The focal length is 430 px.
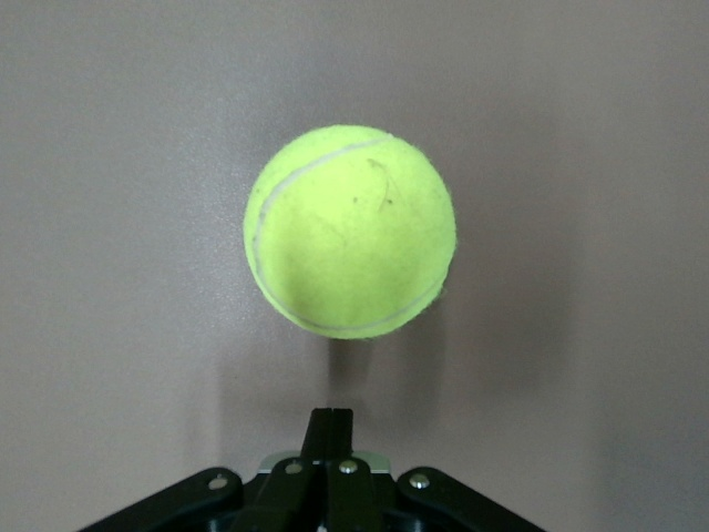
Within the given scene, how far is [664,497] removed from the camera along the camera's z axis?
178mm

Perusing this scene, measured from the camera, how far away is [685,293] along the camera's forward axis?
0.565 ft

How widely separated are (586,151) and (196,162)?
0.15 m

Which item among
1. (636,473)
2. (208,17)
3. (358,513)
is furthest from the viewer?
(636,473)

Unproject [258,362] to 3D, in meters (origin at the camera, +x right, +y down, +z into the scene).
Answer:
(-0.038, 0.036, 0.166)

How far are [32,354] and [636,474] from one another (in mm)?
246

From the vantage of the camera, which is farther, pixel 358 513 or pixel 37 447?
pixel 37 447

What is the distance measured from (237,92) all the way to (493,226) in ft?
0.36

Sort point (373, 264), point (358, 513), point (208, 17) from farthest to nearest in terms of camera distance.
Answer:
point (208, 17) → point (373, 264) → point (358, 513)

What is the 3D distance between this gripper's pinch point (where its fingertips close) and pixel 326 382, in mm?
19

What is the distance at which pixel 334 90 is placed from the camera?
0.524 ft

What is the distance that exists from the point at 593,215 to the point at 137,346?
184 mm

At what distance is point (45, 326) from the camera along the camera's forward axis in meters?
0.16

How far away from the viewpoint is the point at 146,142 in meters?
0.16

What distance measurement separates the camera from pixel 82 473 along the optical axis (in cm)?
16.6

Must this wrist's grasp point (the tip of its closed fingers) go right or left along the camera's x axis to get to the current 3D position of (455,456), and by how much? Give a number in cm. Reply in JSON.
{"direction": "right", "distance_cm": 5.0}

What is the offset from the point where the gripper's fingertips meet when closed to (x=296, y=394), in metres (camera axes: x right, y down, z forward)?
(-0.014, -0.014, 0.003)

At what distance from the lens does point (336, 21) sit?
0.518 ft

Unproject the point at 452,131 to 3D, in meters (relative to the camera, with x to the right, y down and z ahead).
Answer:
(0.036, -0.053, 0.163)

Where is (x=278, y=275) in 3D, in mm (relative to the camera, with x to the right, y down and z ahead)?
(-22, 1, 118)

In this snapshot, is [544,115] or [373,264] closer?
[373,264]

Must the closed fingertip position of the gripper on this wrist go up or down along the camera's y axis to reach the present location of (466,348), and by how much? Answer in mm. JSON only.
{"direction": "up", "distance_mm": 32}

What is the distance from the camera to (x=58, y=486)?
166 millimetres

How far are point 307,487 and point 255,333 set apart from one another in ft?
0.23

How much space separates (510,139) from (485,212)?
29 mm

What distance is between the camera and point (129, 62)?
15.5 centimetres
